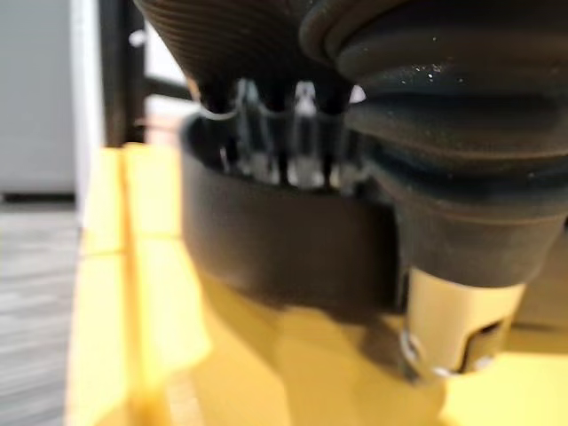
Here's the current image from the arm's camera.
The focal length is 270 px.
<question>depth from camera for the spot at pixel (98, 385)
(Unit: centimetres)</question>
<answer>Roughly 6.4 centimetres from the viewpoint.</answer>
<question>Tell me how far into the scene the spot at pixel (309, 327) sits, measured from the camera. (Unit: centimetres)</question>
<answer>That's 9.3 centimetres.</answer>
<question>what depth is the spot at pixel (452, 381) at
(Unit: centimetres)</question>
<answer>The depth is 8.3 centimetres.</answer>
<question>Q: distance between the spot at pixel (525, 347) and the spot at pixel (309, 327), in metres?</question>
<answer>My estimate is 0.083 metres.</answer>
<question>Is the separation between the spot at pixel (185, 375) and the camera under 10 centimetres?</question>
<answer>Yes.</answer>
